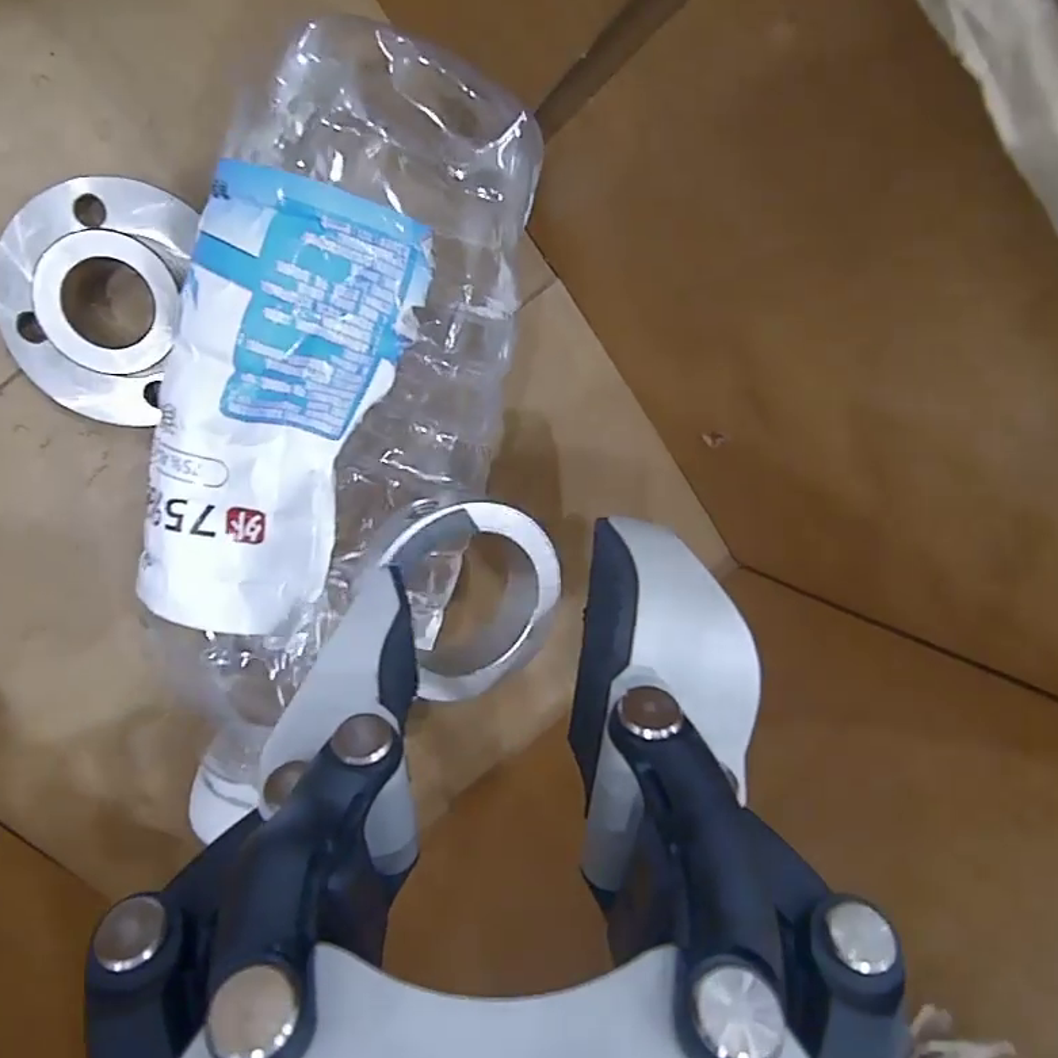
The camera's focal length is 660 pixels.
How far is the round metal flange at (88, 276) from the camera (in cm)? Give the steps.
Physical span ≈ 5.6 cm
Edges: (63, 404), (109, 176)
Span in the image = sqrt((109 - 63)^2 + (404 - 176)^2) = 233 px
Depth = focal length * physical span / span in the image = 660 * 5.6 / 233 = 15.9 cm
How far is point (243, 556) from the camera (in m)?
0.139
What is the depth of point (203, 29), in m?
0.151
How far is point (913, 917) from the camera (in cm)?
12.2
